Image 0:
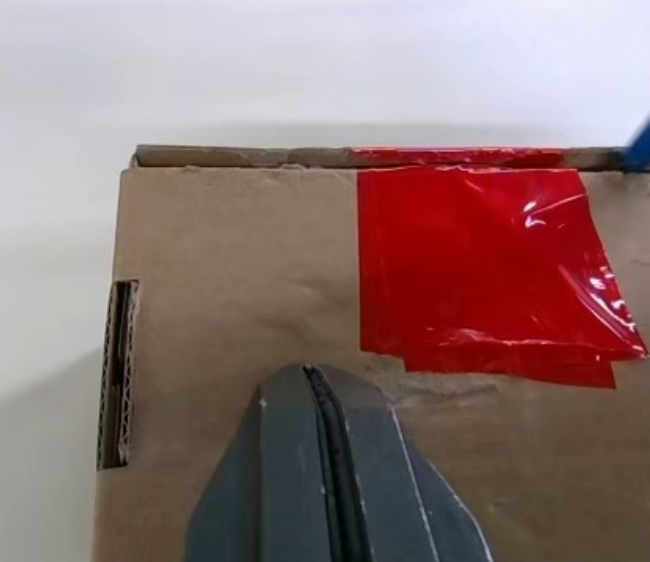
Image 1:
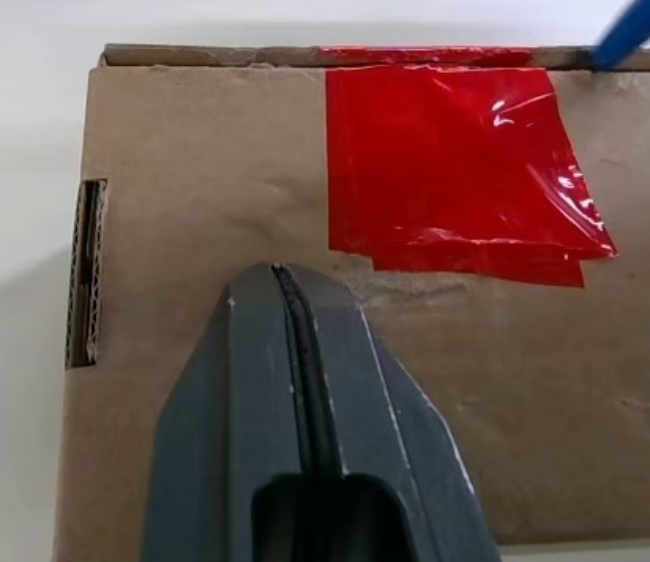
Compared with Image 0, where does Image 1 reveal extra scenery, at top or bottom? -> bottom
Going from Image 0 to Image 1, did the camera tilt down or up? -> down
